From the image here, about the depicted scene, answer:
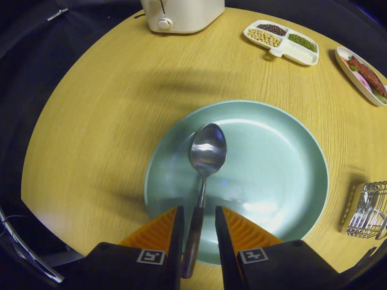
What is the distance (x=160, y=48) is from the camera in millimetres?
269

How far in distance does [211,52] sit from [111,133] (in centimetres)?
23.5

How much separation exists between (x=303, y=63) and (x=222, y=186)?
28.6cm

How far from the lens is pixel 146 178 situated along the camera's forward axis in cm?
15.7

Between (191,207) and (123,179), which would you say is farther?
(123,179)

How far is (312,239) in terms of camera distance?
13.4 cm

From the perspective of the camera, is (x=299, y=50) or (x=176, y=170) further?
(x=299, y=50)

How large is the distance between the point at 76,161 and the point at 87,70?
24.9cm

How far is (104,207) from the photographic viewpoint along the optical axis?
0.621 ft

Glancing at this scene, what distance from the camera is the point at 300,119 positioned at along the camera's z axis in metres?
0.190

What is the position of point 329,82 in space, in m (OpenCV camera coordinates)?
(0.260, -0.142, 0.204)

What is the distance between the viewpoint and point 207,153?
0.177 m

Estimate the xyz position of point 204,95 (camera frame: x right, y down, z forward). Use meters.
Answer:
(0.015, -0.081, 0.220)

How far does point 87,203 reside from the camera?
19.5cm

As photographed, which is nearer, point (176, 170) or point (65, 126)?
point (176, 170)

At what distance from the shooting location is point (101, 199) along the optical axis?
19.3 cm

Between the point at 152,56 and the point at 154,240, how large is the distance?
1.066 ft

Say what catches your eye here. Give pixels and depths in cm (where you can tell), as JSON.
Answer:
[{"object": "spoon", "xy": [205, 172], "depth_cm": 17.4}, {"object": "oval dish", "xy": [362, 81]}, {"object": "plate", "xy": [285, 160], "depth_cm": 17.0}, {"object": "wire cutlery holder", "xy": [374, 209]}, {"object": "cream toaster", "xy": [181, 4]}, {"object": "white divided dish", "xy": [281, 41], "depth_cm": 22.9}]
